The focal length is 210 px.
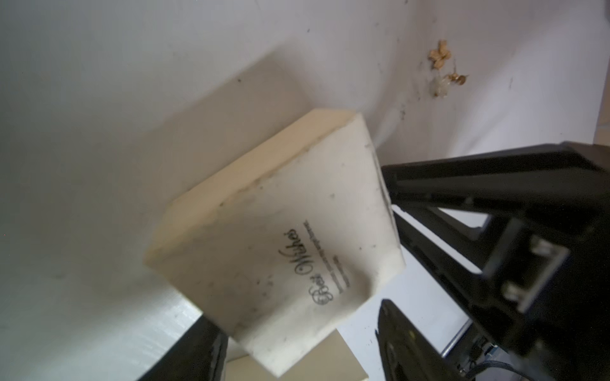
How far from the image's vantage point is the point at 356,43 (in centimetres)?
9.9

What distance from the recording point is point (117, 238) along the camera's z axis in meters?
0.082

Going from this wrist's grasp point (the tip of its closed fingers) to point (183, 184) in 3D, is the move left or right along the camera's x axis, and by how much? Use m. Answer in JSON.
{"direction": "left", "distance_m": 0.048}

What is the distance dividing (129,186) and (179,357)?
5.7 cm

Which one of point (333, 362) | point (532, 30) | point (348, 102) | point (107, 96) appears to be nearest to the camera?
point (107, 96)

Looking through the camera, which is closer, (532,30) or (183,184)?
(183,184)

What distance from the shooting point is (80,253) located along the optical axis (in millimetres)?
78

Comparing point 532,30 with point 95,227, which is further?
point 532,30

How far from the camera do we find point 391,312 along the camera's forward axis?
83 millimetres

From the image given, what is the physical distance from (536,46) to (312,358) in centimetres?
27.2

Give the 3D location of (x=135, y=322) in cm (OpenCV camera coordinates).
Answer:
(-7.4, 5.5, 9.3)

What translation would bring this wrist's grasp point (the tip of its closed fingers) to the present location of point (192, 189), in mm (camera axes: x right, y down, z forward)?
(-45, -50, -8)

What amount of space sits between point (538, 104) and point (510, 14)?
97 mm

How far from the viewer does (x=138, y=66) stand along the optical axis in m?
0.070

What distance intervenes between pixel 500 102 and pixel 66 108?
0.251m

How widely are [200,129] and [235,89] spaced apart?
0.064 ft

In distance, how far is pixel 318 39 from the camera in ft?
0.299

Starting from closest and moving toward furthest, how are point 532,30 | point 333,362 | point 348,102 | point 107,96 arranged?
point 107,96 < point 348,102 < point 333,362 < point 532,30

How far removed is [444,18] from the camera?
12.0 cm

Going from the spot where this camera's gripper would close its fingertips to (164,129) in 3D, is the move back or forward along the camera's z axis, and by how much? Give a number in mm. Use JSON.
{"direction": "back", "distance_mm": 18}

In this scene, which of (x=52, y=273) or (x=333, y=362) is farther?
(x=333, y=362)

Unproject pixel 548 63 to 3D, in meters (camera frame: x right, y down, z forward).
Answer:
(0.209, -0.100, 0.181)

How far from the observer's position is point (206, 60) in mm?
77

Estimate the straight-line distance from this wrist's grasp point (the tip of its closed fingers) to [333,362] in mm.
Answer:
63

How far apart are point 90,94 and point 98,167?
2.2 cm

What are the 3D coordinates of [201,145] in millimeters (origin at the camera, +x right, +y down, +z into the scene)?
(-40, -16, 84)

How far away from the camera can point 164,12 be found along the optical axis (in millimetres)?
69
